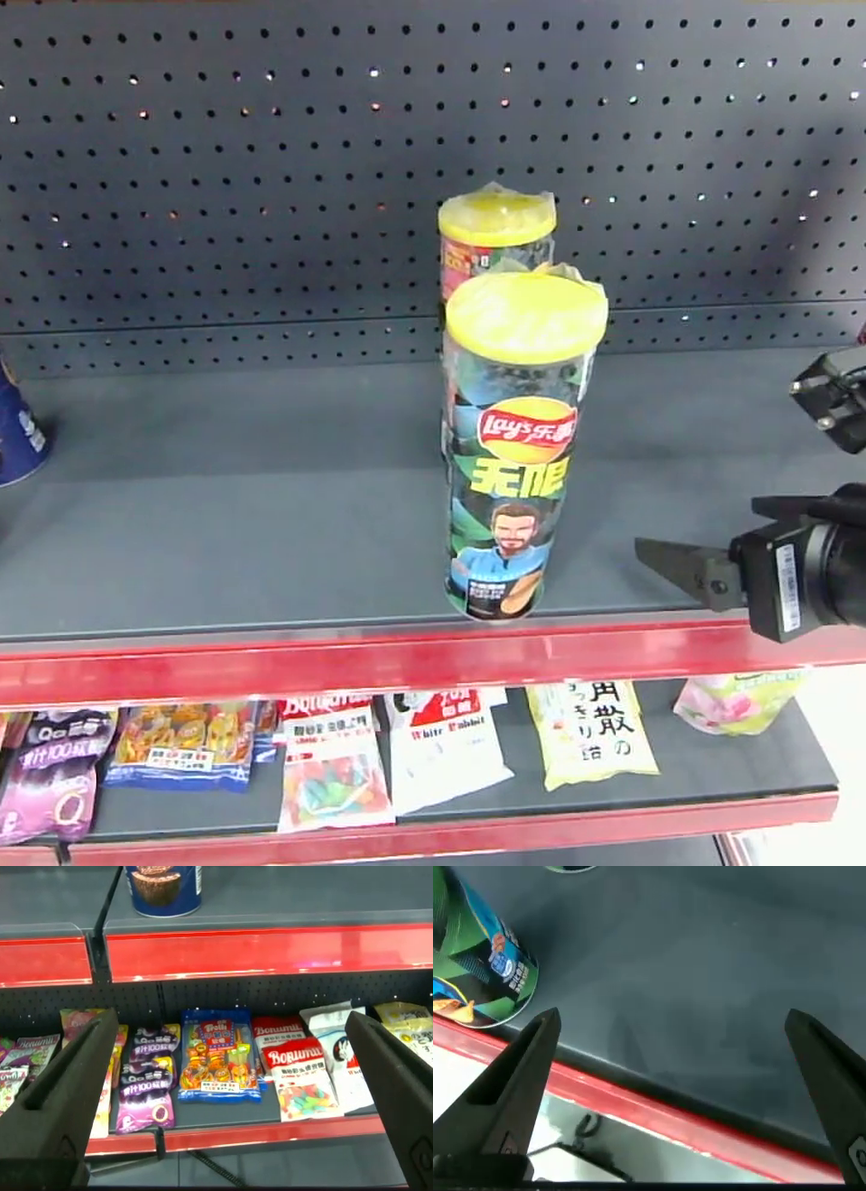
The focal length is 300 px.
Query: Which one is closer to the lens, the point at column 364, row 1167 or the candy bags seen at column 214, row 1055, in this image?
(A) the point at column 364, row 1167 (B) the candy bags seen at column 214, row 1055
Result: B
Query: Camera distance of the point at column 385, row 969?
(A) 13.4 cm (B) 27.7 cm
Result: B
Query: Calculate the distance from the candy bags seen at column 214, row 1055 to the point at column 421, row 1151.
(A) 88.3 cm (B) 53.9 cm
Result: B
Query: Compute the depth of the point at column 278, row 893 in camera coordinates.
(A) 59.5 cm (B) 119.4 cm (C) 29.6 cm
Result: C
